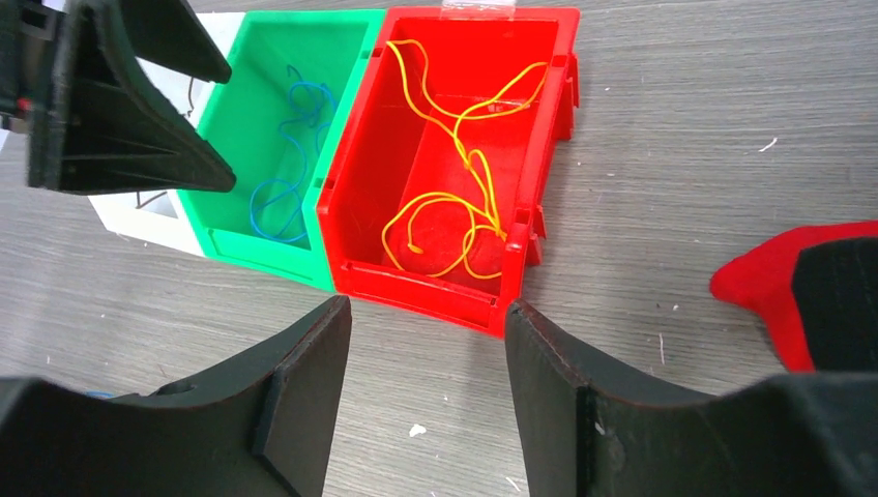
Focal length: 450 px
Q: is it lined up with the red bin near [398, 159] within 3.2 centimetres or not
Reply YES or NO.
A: NO
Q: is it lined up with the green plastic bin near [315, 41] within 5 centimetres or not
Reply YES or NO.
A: NO
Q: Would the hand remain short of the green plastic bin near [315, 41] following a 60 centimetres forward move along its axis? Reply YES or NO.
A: NO
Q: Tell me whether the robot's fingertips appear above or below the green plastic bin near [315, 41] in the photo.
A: In the photo, the robot's fingertips are below the green plastic bin near [315, 41].
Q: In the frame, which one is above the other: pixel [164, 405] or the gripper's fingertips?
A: In the frame, the gripper's fingertips are above pixel [164, 405].
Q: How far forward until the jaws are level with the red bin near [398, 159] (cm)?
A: Still 16.7 centimetres.
